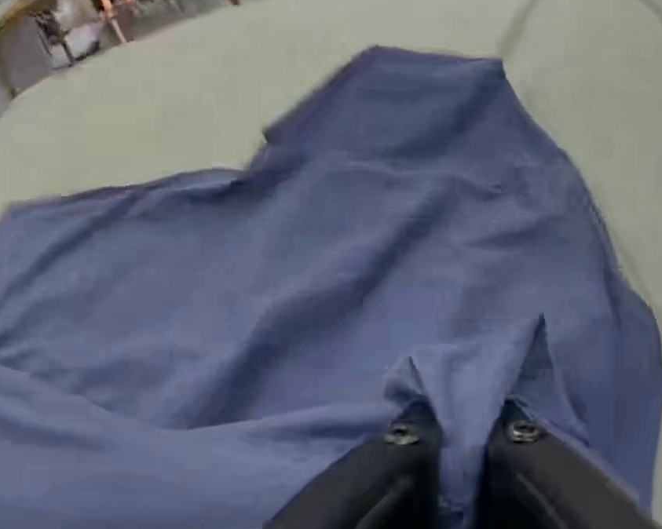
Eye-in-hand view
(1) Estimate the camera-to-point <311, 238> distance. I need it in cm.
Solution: approximately 27.0 cm
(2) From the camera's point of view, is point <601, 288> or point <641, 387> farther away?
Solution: point <601, 288>
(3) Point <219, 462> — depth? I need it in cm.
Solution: approximately 17.4 cm
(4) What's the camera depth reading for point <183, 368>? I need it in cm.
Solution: approximately 24.5 cm
